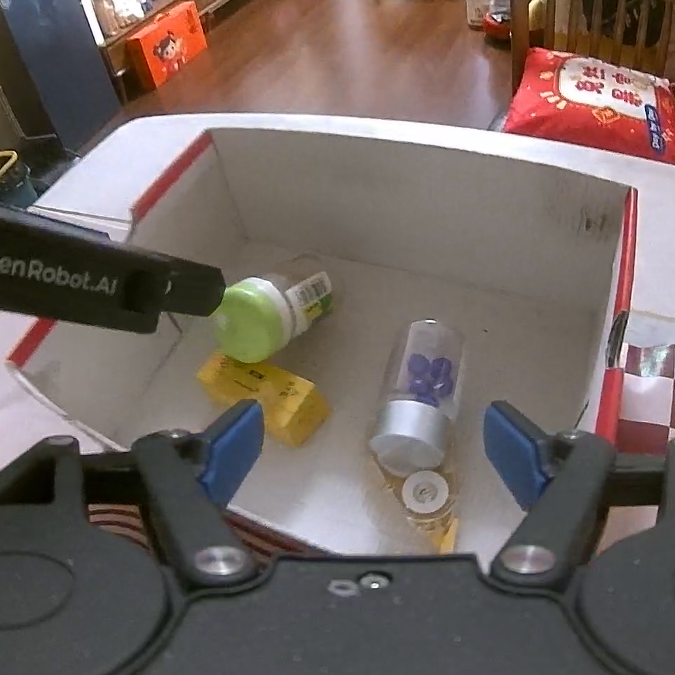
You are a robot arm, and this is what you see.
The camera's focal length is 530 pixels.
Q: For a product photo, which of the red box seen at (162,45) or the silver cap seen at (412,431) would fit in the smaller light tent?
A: The silver cap.
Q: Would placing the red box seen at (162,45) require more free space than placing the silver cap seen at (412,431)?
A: Yes.
